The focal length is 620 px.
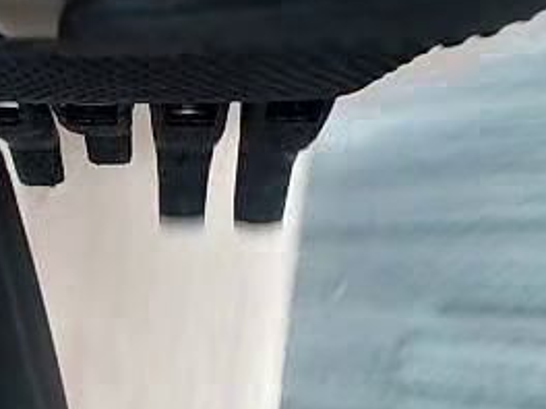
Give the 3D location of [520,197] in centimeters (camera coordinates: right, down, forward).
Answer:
(21.7, -0.3, 61.2)

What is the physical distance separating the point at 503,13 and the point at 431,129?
0.612 m

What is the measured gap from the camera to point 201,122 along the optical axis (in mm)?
120

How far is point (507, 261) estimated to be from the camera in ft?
1.969

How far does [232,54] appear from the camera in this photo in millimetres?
67

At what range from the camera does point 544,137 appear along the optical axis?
0.617 m

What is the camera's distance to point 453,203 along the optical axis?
634 mm

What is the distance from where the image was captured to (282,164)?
0.138 m

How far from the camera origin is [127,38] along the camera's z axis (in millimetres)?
60

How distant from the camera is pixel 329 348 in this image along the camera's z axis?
64.2cm

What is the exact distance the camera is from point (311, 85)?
86 mm

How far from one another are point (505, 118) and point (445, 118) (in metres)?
0.052

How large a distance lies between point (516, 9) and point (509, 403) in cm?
56.3

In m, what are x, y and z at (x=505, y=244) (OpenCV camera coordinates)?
(0.204, 0.039, 0.604)

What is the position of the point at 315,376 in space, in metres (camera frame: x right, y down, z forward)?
(0.044, 0.178, 0.640)
